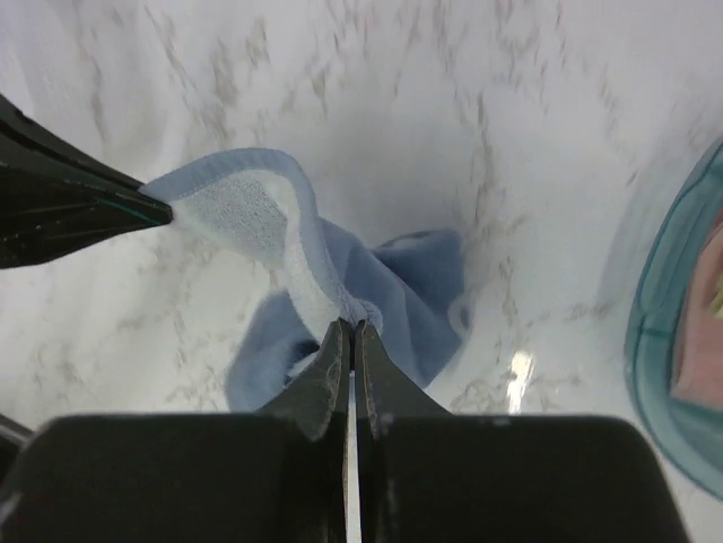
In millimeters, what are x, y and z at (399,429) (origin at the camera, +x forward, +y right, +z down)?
(36, 3, 13)

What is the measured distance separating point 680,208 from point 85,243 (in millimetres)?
350

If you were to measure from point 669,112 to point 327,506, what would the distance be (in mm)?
394

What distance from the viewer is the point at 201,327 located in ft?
1.407

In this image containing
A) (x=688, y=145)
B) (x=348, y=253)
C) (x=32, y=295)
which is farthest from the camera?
(x=32, y=295)

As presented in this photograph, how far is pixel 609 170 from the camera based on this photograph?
1.120 ft

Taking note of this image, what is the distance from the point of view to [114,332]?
45.6 centimetres

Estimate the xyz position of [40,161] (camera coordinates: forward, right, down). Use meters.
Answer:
(0.204, -0.149, -0.052)

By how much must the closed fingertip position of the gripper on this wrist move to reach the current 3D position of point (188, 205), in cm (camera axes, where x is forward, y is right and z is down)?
(10.4, -9.6, -5.9)

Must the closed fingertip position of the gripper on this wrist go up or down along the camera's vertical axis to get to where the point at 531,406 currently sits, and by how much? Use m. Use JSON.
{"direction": "down", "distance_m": 0.085}

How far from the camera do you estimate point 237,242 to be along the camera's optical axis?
270 mm

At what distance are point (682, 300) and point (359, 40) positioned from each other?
1.083 ft

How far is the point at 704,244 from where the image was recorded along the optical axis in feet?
0.860

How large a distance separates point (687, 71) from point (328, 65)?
291 mm

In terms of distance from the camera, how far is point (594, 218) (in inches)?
13.48

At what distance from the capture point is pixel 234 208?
250 millimetres

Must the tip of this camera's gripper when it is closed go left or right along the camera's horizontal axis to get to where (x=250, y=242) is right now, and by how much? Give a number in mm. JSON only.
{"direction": "left", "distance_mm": 64}

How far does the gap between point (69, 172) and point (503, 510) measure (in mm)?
249

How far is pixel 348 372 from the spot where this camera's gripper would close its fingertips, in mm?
48

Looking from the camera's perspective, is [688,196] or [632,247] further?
[632,247]

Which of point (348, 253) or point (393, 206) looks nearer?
point (348, 253)

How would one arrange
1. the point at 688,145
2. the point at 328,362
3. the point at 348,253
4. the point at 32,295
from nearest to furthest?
the point at 328,362
the point at 348,253
the point at 688,145
the point at 32,295

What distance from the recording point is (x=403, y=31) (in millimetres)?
391

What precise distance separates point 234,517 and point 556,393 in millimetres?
361

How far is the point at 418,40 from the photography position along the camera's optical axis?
38.7 centimetres

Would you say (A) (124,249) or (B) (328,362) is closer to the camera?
(B) (328,362)

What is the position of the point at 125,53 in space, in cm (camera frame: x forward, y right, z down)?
(47.0, -25.1, -23.5)
